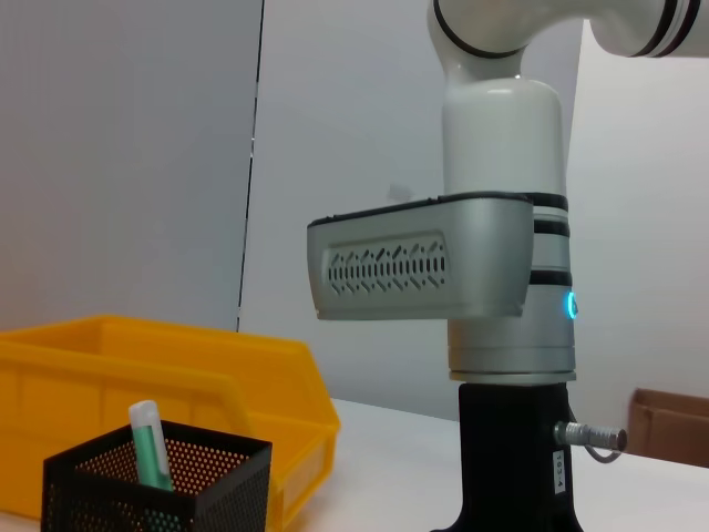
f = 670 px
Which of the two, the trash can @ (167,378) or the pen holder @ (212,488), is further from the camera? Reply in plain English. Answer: The trash can is farther.
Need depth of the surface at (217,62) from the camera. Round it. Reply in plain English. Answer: I'd estimate 79 cm.
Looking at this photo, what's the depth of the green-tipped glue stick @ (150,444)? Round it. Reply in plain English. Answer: The camera is 32 cm from the green-tipped glue stick @ (150,444).
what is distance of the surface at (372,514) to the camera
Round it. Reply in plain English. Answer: About 52 cm from the camera.
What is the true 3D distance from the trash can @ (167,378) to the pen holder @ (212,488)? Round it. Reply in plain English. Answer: Straight line: 15 cm.
